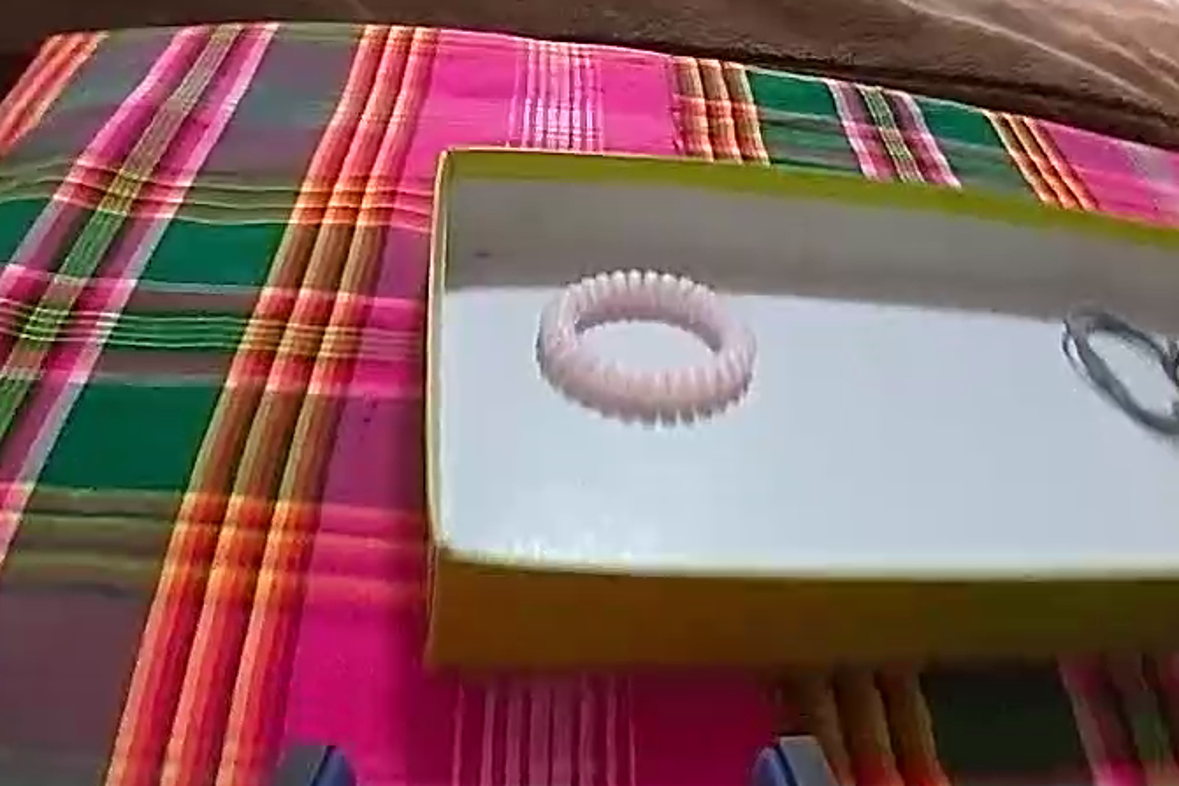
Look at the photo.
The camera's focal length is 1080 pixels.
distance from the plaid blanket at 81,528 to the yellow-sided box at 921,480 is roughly 19.8 centimetres
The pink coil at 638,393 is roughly 5.8 centimetres across.
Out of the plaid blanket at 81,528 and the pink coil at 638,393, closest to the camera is the plaid blanket.
